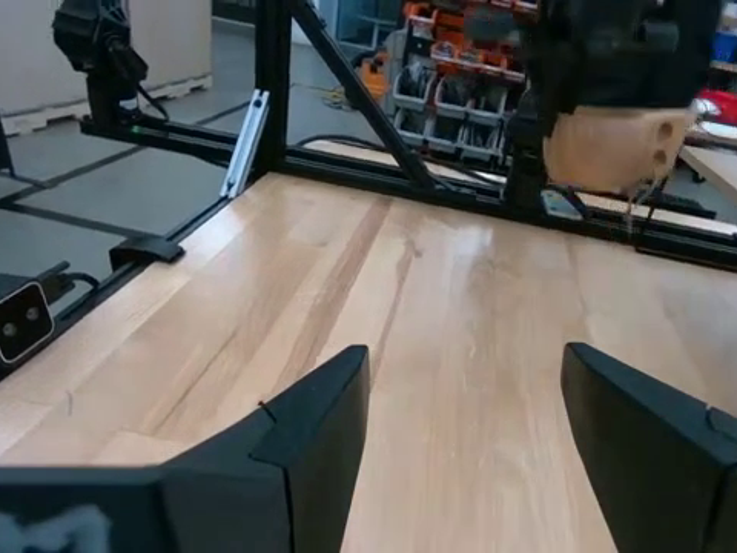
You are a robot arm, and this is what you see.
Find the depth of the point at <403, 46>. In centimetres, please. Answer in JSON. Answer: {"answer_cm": 226.2}
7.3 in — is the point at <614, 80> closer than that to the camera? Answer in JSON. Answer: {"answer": false}
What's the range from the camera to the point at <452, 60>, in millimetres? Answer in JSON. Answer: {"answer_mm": 2118}
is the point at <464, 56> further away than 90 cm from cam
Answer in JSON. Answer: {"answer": true}
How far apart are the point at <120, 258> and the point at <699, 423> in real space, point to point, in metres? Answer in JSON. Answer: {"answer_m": 0.506}
